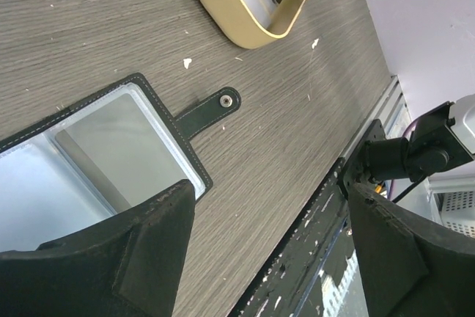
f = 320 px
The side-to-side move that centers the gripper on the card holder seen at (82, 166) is 108 millimeters left.
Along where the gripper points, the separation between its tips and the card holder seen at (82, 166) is 26 millimeters.
